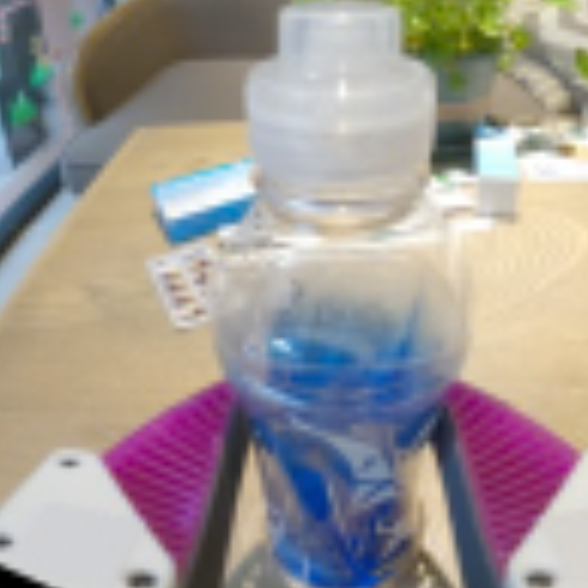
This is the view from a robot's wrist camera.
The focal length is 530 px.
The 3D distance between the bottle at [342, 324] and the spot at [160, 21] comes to 60.8 in.
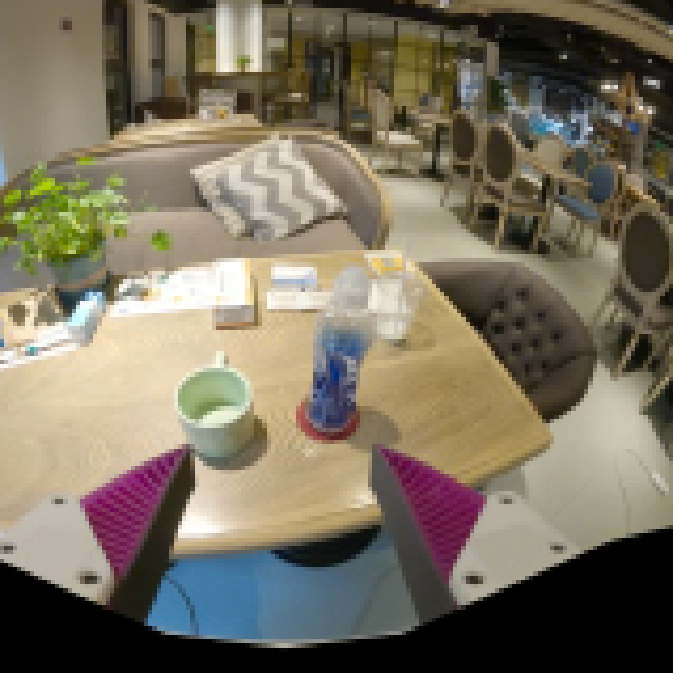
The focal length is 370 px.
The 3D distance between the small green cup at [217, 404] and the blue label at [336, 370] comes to 7.7 in.
